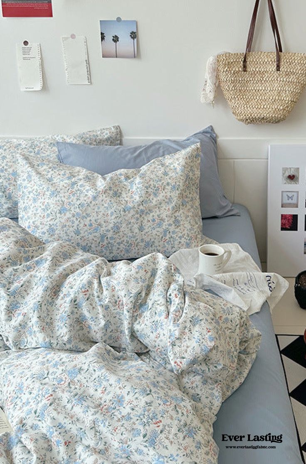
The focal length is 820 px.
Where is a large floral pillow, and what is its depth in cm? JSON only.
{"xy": [114, 204], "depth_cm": 263.9}
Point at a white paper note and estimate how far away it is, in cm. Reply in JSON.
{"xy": [75, 59], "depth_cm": 304.1}
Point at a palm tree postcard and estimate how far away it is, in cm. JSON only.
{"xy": [118, 39], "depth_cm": 299.5}
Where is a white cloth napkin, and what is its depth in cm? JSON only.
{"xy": [234, 279], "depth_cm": 257.3}
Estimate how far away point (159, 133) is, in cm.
313.6
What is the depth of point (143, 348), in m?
2.181
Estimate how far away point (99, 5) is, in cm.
295.5
